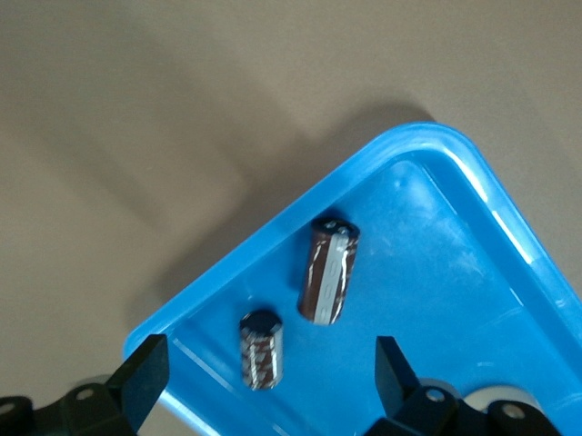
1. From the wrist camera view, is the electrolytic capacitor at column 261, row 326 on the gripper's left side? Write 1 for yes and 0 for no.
1
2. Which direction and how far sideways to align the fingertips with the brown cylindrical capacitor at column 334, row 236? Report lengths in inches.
1.3 inches right
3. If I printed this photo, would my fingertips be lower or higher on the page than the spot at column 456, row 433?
higher
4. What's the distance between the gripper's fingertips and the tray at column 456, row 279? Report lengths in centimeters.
13.8 centimeters
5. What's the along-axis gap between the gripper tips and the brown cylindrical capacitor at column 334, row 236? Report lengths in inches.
1.4 inches
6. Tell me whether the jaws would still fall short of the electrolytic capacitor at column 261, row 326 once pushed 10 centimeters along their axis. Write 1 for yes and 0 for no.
0
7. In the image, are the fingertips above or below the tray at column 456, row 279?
below
